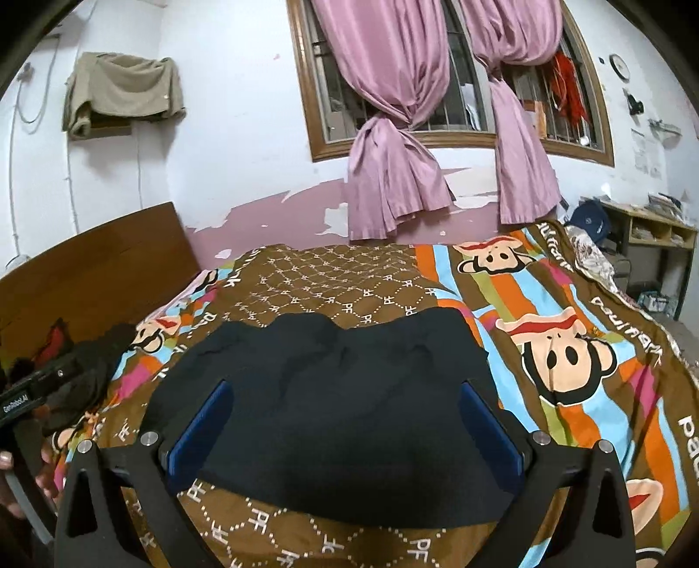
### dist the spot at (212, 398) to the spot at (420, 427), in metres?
About 0.231 m apart.

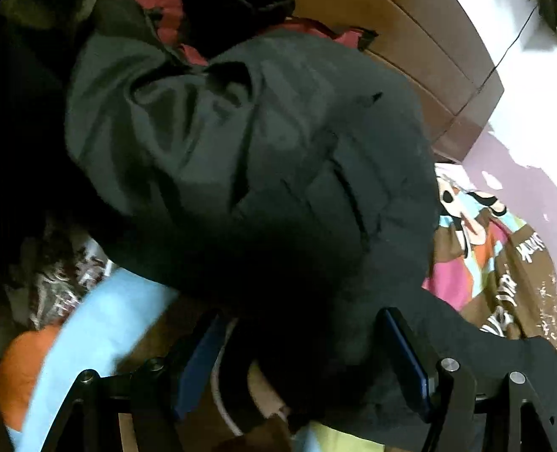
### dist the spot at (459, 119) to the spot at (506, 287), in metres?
About 0.666 m apart.

